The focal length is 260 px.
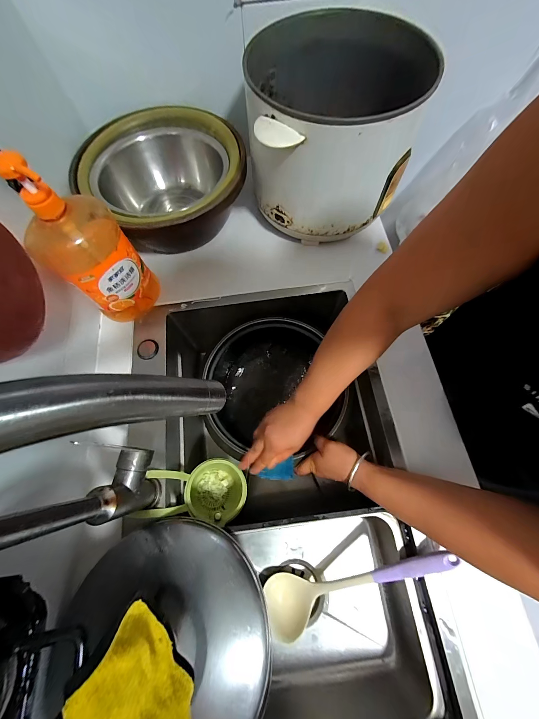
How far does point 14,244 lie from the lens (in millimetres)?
256

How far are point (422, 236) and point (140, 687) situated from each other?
465 millimetres

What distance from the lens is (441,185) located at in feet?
2.306

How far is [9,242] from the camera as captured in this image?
252 millimetres

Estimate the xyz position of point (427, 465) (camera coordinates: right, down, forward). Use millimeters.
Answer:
(241, 161, 396)

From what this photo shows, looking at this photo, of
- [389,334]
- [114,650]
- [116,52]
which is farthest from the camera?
[116,52]

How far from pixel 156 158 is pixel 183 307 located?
12.84 inches

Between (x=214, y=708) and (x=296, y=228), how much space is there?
0.689m

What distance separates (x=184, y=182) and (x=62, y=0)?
0.284 metres

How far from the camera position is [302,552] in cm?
44.6

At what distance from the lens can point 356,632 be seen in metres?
0.411

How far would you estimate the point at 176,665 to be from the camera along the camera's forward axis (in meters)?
0.238

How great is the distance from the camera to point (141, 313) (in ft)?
1.678

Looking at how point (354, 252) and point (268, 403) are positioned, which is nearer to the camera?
point (354, 252)

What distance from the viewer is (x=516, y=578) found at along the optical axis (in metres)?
0.264

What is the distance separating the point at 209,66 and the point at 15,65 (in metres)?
0.353

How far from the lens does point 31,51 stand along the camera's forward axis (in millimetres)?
464

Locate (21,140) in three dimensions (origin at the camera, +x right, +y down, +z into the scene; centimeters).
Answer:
(-54.5, -48.1, 56.9)

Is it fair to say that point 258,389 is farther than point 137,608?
Yes

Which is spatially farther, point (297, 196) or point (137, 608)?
point (297, 196)

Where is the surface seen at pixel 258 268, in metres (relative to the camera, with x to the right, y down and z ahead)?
(-0.022, -0.188, 0.536)

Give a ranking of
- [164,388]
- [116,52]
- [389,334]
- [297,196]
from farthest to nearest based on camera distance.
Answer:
[116,52] → [297,196] → [389,334] → [164,388]

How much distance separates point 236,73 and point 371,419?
0.753 m
